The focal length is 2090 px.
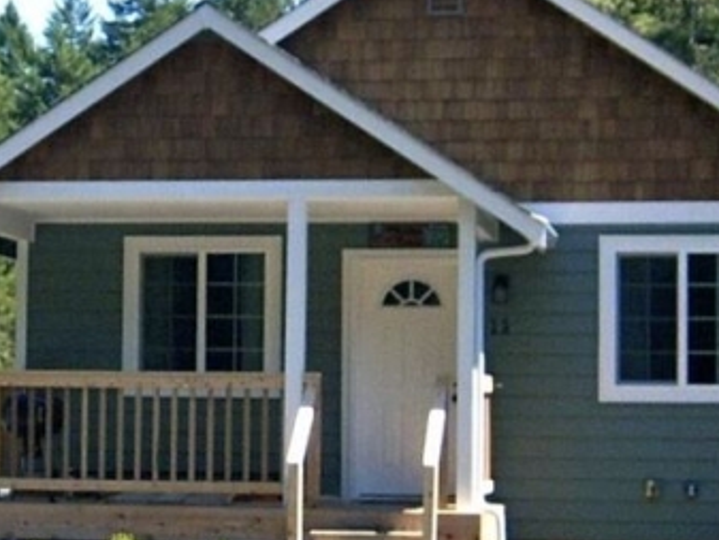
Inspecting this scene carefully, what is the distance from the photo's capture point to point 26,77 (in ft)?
257

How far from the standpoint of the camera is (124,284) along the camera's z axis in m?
18.8

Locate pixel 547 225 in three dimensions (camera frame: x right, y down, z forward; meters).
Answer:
(1.52, -0.36, 16.95)

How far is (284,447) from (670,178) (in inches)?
159

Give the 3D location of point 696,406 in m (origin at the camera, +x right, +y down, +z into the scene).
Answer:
(2.83, 1.15, 17.51)

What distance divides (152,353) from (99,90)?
3.26 m

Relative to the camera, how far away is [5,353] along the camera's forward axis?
4187 centimetres

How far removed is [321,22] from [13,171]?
3.46 m

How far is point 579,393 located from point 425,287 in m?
1.73

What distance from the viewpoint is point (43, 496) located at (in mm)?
17474

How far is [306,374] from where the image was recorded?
53.9 feet

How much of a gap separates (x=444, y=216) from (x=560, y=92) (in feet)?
4.84

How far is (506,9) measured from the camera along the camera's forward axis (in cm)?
1831

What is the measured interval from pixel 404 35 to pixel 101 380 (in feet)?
13.8

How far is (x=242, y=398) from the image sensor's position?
18139mm

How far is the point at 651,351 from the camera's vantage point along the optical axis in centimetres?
1768

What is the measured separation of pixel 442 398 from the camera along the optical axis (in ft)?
55.1

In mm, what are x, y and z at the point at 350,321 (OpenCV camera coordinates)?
(-74, 449, 18366)
